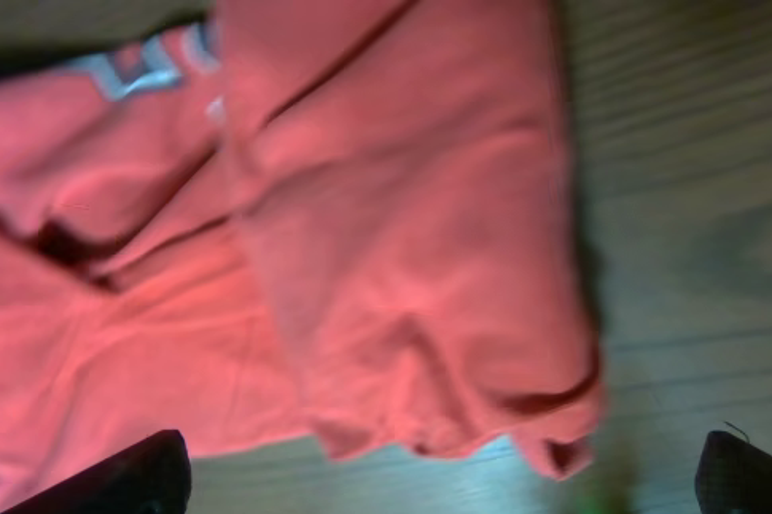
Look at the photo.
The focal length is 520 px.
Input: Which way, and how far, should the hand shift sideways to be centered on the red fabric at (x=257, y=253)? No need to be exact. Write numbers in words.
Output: six centimetres to the left
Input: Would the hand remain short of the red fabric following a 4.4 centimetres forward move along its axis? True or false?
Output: true
